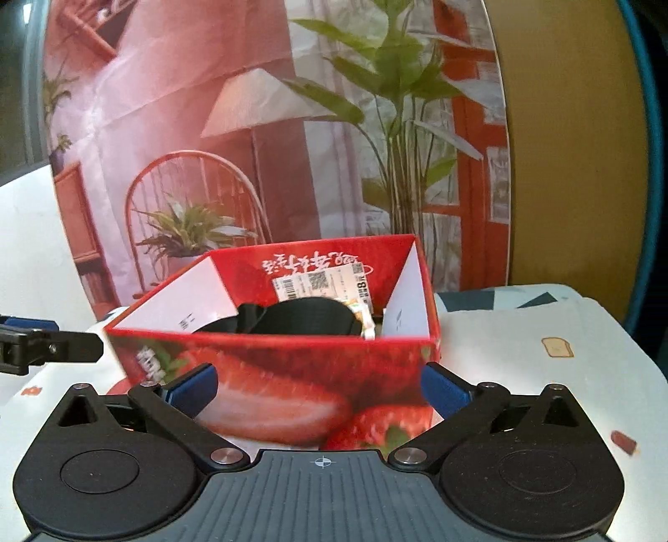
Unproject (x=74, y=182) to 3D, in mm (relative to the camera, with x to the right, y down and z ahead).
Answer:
(-746, -332, 680)

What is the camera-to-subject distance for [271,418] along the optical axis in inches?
9.67

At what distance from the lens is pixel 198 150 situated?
0.594 metres

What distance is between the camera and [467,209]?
0.543m

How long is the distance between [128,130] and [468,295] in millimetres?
842

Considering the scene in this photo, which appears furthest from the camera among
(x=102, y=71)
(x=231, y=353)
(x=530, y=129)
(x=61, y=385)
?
(x=102, y=71)

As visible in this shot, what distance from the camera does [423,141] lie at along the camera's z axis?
505 millimetres

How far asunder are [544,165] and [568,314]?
10.95 inches

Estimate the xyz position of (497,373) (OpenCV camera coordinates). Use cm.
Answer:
(20.0, 9.2, 30.7)

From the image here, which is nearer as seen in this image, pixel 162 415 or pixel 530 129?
pixel 162 415

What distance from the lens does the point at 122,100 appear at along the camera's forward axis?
1.820ft

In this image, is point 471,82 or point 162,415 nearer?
point 162,415

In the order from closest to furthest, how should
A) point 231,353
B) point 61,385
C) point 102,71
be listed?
point 231,353 → point 61,385 → point 102,71

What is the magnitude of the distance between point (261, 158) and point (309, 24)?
0.300 metres

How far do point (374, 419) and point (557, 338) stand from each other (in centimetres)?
29.9

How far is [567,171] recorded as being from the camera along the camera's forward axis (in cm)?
40.1

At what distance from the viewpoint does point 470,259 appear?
22.86 inches

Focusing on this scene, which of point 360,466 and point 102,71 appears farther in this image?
point 102,71

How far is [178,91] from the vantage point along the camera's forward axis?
0.535m

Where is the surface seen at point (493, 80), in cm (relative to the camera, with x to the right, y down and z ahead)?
(32.0, -39.4, 41.5)

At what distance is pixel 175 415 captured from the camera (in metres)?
0.070

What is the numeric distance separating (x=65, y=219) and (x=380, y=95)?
0.986 metres

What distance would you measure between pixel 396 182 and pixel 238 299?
0.357m
